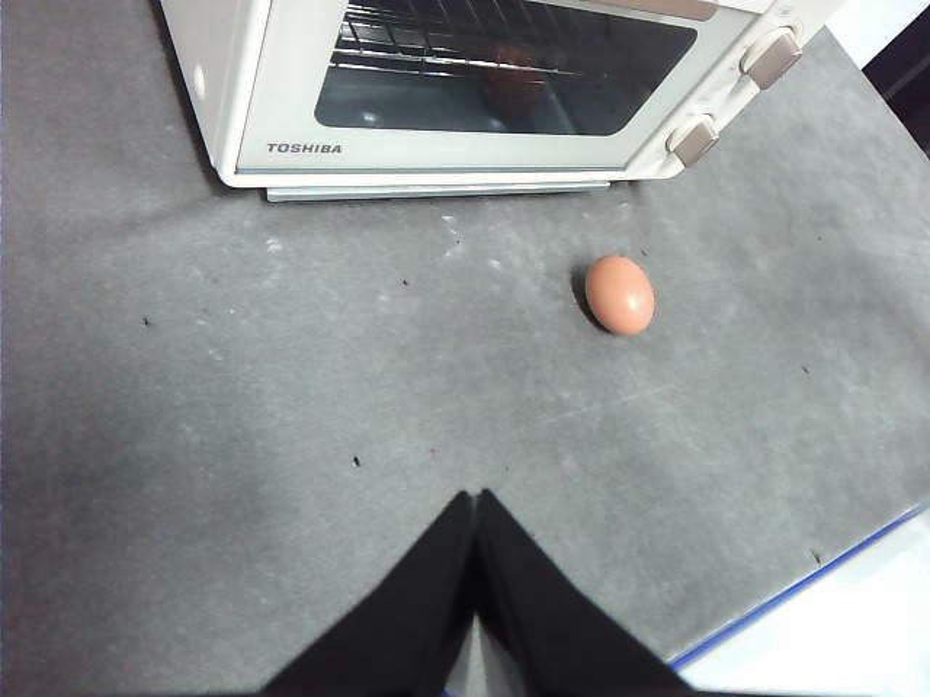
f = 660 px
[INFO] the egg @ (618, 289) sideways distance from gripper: Right 9.6 cm.
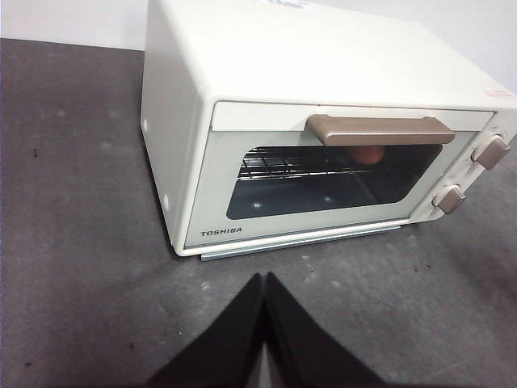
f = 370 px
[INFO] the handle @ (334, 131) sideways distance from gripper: Right 4.9 cm.
